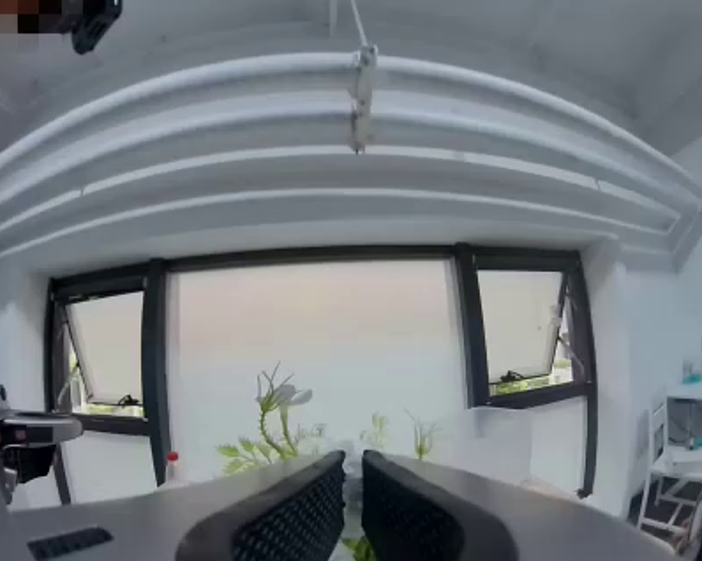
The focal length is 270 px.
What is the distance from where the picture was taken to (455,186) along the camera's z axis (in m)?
1.149

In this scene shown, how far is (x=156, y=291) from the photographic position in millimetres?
1169

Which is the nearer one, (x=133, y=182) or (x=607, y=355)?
(x=133, y=182)

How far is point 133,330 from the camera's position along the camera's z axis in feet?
3.917

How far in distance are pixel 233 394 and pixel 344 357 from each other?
0.572 meters

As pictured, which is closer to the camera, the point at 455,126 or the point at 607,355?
the point at 455,126

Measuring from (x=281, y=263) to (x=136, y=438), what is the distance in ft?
3.882

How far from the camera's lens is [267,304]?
127.0 cm

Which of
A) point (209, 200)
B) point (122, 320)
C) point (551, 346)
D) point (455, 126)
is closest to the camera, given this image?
point (455, 126)

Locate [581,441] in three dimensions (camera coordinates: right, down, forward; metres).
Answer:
(1.460, 0.963, 1.152)

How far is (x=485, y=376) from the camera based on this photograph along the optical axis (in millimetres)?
1186

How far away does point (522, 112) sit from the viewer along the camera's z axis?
0.756 metres

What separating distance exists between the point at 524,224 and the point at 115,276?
206.7 centimetres

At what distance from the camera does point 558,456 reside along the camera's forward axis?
3.686 feet

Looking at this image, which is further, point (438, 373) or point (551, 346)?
point (551, 346)

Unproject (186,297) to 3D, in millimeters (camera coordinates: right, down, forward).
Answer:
(-845, 66, 1251)

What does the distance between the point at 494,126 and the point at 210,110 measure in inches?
37.94

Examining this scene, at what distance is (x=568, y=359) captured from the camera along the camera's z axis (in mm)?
1409

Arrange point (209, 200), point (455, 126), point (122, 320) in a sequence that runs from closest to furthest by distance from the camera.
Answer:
point (455, 126) → point (209, 200) → point (122, 320)

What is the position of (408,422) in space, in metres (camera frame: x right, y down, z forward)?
(0.282, 0.690, 1.167)

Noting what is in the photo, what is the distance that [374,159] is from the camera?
104.3cm

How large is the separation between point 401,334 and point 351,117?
3.124 ft

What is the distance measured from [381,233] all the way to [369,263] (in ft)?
0.704
